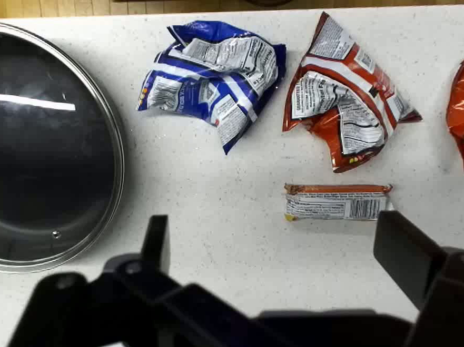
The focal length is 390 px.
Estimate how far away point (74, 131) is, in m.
0.450
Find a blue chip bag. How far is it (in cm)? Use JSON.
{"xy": [218, 73], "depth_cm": 39.5}
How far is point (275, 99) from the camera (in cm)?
44.0
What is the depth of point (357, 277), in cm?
49.1
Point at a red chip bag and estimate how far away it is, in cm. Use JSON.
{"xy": [347, 98], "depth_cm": 39.0}
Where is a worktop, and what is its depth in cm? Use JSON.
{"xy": [207, 192], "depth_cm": 47.7}
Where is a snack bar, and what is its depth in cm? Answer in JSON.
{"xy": [336, 203], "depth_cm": 44.2}
